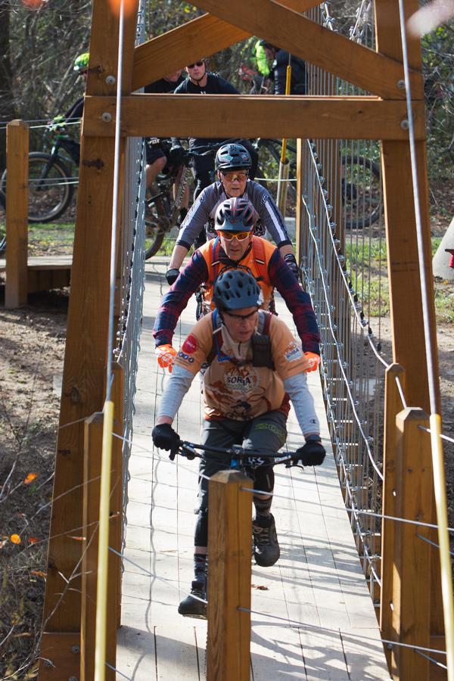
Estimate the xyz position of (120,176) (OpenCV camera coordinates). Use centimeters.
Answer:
(-38, -58, 743)

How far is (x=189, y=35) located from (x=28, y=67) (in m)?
22.7

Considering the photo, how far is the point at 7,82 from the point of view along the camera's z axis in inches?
1135

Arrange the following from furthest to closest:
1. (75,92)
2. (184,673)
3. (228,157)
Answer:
(75,92) > (228,157) > (184,673)

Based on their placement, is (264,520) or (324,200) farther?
(324,200)

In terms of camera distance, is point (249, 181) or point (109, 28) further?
point (249, 181)

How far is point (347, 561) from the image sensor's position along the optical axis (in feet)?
29.1

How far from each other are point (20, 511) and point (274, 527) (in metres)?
4.22

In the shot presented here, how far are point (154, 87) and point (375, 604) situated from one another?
7.26 meters

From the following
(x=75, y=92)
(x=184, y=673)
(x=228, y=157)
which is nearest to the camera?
(x=184, y=673)

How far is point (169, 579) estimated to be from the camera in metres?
8.39

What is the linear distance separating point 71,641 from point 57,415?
661cm

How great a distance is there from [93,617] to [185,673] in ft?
2.23

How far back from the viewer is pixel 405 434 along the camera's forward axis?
21.1 feet

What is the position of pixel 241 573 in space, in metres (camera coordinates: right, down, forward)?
(0.04, 0.61, 5.48)

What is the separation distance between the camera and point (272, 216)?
400 inches

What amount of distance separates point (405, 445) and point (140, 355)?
23.4 ft

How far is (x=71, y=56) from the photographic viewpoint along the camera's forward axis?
29406 mm

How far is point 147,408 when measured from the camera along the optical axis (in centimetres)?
1173

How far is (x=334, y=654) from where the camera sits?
24.5 ft

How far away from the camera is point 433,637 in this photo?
7.49 m

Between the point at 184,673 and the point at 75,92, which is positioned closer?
the point at 184,673

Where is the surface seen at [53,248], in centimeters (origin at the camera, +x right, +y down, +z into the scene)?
(-185, -98, 2225)
